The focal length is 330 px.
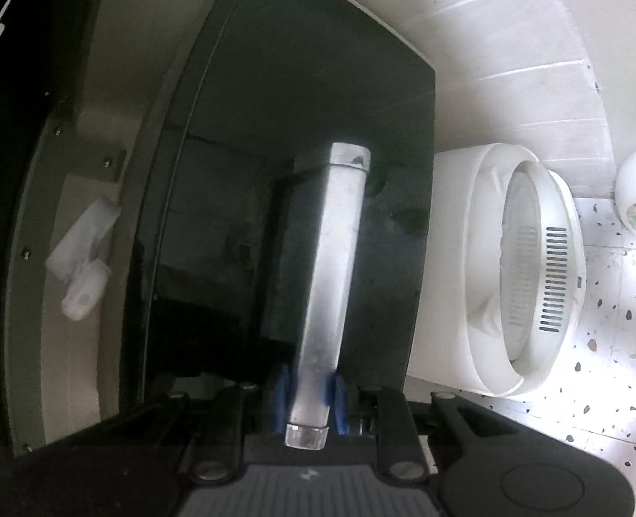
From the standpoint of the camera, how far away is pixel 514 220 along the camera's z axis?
14.11 inches

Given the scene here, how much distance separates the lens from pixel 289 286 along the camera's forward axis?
0.459ft

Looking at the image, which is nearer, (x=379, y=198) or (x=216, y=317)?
(x=216, y=317)

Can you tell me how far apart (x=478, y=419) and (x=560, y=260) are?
0.394 metres

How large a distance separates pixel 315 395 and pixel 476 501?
7.2cm

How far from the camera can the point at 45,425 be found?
37.3 centimetres

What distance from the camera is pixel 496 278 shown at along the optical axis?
0.257 m

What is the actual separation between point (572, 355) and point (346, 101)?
1.667 feet

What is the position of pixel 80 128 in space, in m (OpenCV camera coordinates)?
(-0.389, -0.227, 0.421)

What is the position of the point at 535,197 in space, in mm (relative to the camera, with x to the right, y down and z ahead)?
(276, -85, 357)

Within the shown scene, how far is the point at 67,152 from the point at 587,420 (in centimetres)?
93.9

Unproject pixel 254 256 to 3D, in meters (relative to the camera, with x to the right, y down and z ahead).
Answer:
(-0.027, -0.001, 0.142)

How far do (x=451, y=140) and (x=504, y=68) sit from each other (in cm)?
16.5

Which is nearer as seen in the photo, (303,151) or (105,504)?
(105,504)

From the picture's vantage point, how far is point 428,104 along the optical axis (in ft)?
0.777

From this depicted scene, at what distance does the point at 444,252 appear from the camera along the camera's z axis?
274 millimetres

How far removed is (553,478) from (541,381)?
15.32 inches

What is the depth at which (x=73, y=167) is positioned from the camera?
0.424 meters

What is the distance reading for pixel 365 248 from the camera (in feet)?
0.621

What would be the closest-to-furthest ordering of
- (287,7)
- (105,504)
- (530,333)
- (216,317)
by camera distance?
(105,504) → (216,317) → (287,7) → (530,333)

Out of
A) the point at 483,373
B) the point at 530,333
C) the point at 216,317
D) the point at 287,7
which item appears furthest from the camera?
the point at 530,333

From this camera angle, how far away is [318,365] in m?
0.110

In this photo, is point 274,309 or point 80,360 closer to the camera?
point 274,309
